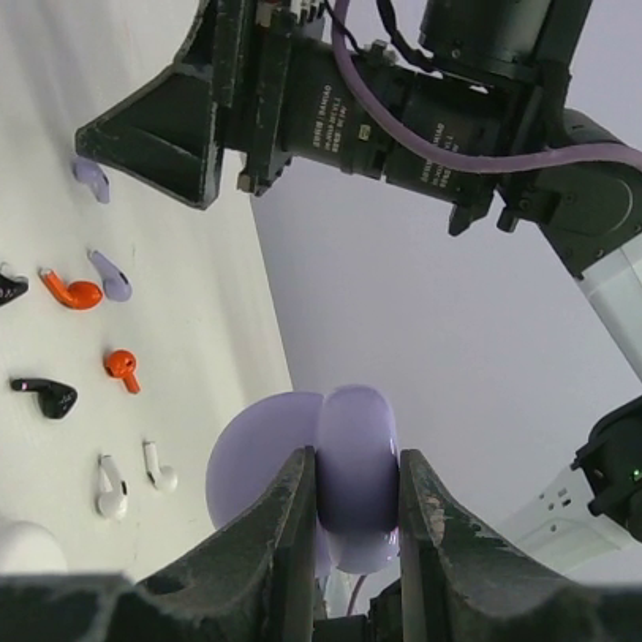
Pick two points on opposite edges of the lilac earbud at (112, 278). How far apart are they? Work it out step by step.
Actual span ≈ 2.8 cm
Endpoints: (101, 253), (123, 300)
Span in pixels = √((123 - 101)² + (300 - 253)²) = 52 px
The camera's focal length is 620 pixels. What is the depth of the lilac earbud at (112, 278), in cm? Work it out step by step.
Depth = focal length · actual span / span in pixels = 620 · 2.8 / 52 = 33.4 cm
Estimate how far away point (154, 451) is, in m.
0.362
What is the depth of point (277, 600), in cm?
6.6
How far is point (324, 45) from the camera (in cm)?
29.6
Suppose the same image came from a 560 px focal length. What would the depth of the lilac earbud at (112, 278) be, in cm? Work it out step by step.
Depth = focal length · actual span / span in pixels = 560 · 2.8 / 52 = 30.2 cm
